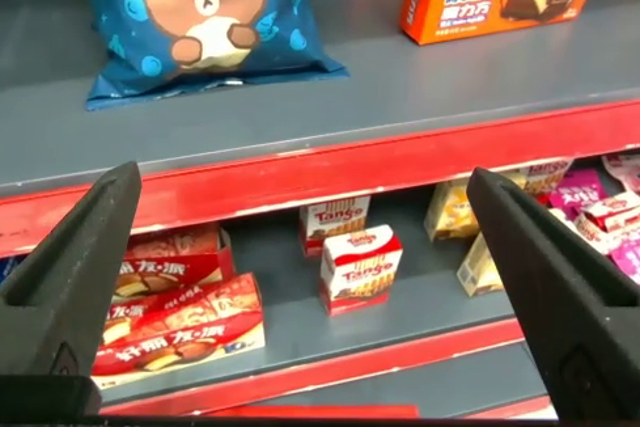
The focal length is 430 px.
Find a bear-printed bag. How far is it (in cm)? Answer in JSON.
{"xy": [207, 26], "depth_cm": 31.6}
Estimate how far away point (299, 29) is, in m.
0.346
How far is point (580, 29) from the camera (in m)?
0.424
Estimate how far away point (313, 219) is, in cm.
67.5
